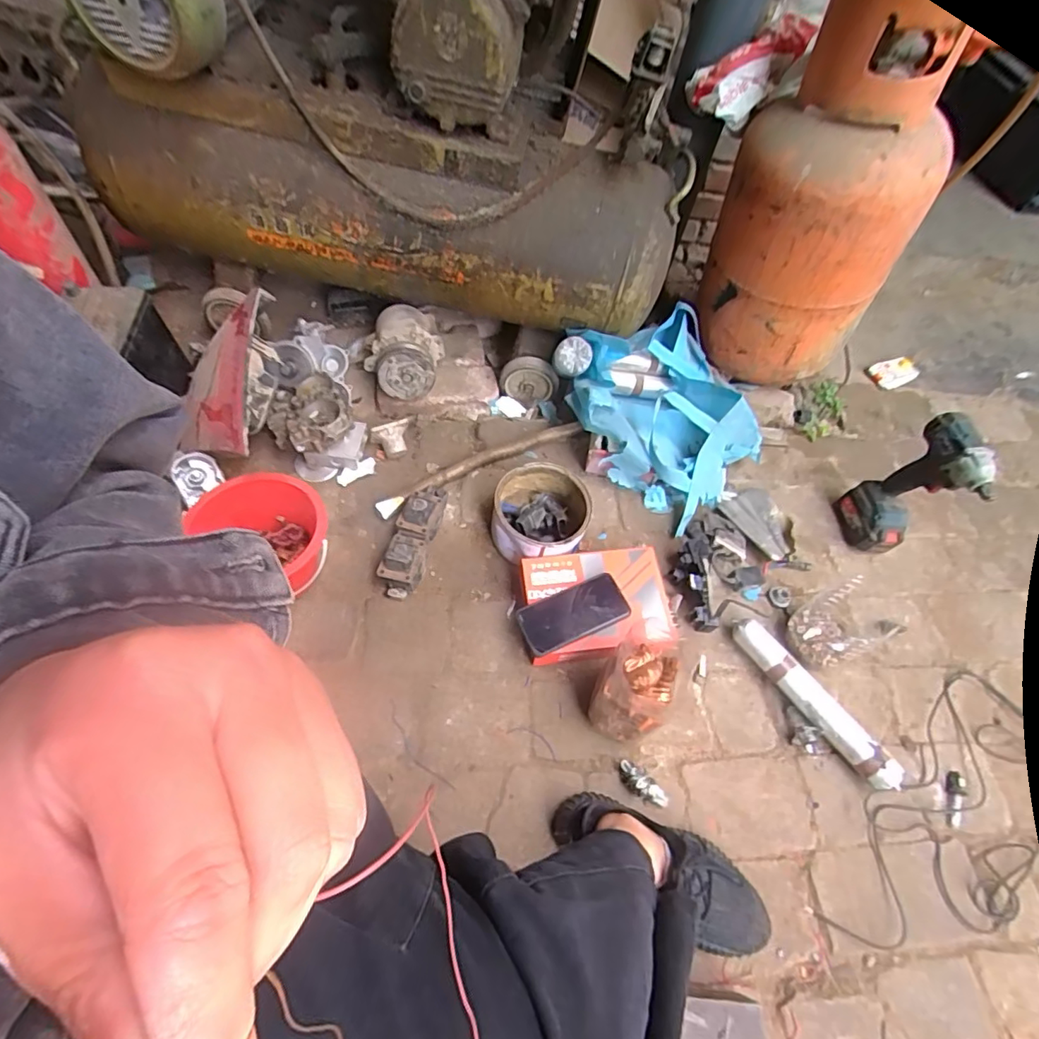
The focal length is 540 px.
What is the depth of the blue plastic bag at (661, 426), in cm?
99.7
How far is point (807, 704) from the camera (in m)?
0.766
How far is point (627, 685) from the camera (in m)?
0.678
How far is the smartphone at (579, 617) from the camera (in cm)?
78.8
